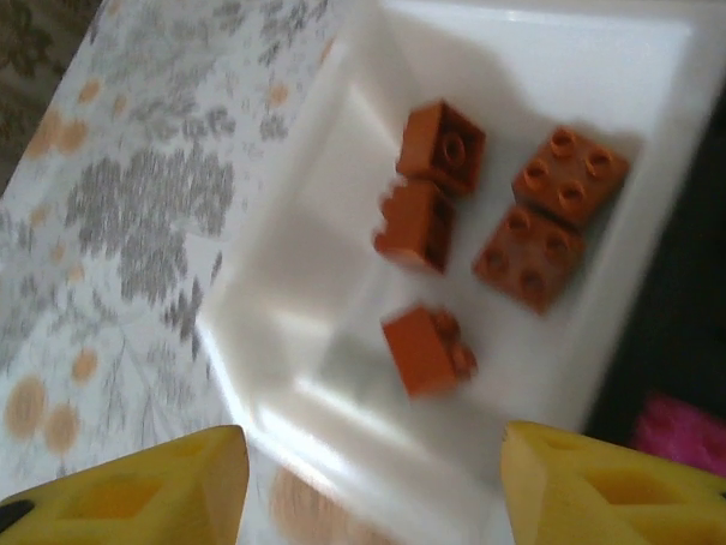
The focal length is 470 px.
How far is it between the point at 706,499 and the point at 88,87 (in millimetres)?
449

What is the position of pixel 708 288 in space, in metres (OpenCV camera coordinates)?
(0.115, 0.005, 0.153)

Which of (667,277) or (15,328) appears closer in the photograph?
(667,277)

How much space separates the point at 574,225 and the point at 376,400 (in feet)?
0.36

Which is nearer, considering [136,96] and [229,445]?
[229,445]

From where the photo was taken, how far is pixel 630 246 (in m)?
0.11

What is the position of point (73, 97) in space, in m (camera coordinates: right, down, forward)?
(-0.235, -0.142, 0.378)

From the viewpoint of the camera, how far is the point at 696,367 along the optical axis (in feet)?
0.50

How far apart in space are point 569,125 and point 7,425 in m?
0.37

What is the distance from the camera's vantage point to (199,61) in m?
0.33

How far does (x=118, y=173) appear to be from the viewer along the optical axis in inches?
12.96

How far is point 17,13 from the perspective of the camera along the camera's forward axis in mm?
421

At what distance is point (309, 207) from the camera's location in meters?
0.18

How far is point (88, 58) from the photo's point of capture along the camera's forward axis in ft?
1.27

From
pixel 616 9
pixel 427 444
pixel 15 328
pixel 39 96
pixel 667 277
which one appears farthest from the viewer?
pixel 39 96

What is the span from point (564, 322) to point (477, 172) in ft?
0.24

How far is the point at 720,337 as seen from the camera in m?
0.15

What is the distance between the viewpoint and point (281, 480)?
220mm

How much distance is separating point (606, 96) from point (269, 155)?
0.18 metres

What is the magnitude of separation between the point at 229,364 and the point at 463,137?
135 millimetres

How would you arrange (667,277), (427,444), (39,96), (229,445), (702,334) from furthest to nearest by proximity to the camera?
1. (39,96)
2. (427,444)
3. (702,334)
4. (667,277)
5. (229,445)

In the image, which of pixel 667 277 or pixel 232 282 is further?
pixel 232 282

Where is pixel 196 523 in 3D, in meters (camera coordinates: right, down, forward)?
(-0.024, 0.037, 0.069)
